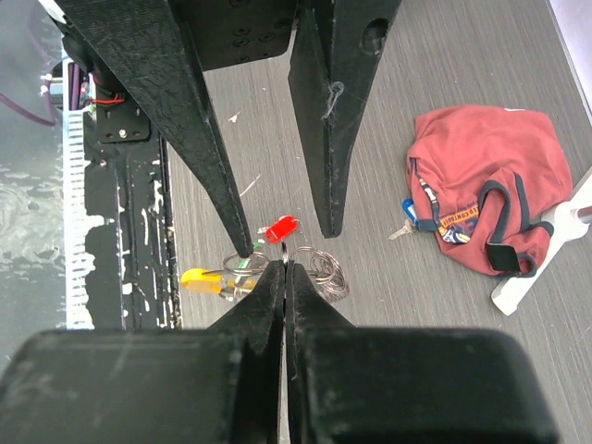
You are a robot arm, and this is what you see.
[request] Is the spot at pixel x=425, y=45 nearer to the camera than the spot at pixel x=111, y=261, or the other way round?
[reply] spot at pixel x=111, y=261
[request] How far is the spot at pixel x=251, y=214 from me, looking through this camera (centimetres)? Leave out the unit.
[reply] 50.4
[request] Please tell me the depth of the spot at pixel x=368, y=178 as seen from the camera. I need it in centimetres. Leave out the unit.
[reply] 53.9
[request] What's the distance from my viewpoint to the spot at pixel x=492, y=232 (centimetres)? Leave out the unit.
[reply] 49.7
